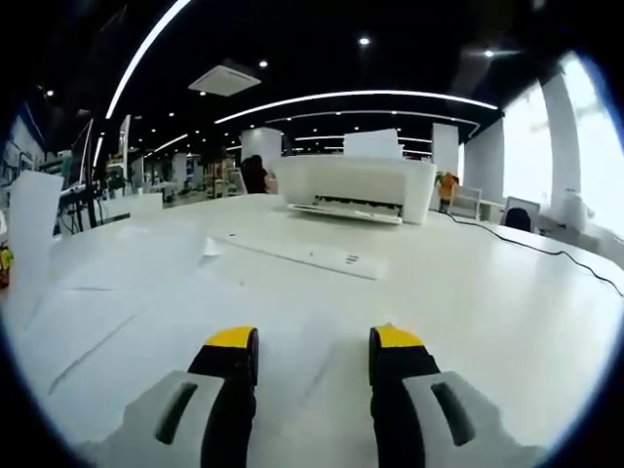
The offset in depth of point (338,105) relative to point (355,150) is 347.0 centimeters.
Looking at the printer @ (357,190) and point (331,364), the camera sits closer to point (331,364).
The vector from point (355,150) to the printer @ (357,190) has a length of 31.5 centimeters.
The additional distance from the camera to point (196,85), beyond point (182,214), is 173.0 centimeters.
Comparing point (436,119) and point (322,292), the more distant object is point (436,119).
The actual distance between point (436,119) and point (322,292) is close to 567.5 centimeters.
